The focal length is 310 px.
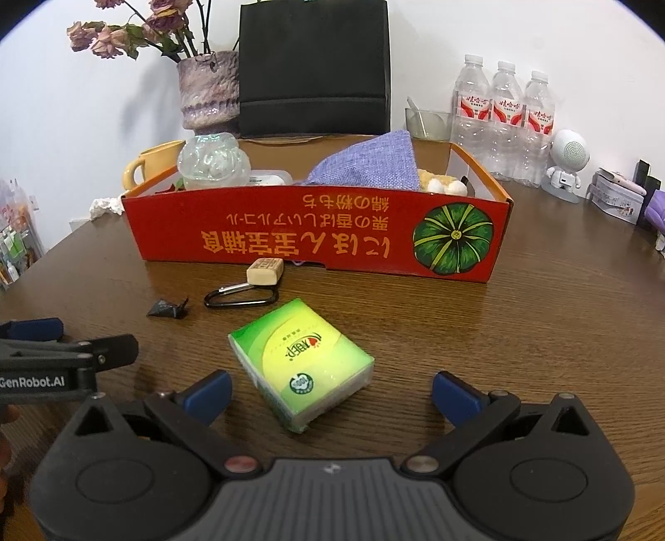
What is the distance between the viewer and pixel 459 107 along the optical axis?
16.67 inches

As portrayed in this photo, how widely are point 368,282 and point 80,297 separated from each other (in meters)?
0.281

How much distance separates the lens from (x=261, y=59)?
1.296ft

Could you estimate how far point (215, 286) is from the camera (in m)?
0.236

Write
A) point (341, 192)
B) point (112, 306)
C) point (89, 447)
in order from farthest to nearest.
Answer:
point (112, 306) → point (341, 192) → point (89, 447)

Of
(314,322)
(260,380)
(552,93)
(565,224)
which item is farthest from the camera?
(552,93)

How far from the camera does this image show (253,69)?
40.8 cm

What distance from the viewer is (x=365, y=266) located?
238 millimetres

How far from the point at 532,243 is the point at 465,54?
0.371m

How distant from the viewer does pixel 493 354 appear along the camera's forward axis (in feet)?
0.567

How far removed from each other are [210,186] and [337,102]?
298 mm

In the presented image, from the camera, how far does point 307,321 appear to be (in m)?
0.171

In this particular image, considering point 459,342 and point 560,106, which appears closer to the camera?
point 459,342

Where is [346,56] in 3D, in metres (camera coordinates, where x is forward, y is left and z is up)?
(0.367, -0.021, 0.371)

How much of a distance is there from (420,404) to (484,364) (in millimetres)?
51

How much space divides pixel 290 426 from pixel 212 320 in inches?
4.12

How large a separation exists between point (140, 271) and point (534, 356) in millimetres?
340

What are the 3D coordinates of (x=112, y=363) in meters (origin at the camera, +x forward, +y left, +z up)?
(0.140, 0.125, -0.037)

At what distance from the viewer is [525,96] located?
37.8cm

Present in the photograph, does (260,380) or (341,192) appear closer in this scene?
(260,380)

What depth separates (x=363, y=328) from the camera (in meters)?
0.196

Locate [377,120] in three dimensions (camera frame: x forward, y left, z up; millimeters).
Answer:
(420, -69, 277)

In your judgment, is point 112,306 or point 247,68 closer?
point 112,306
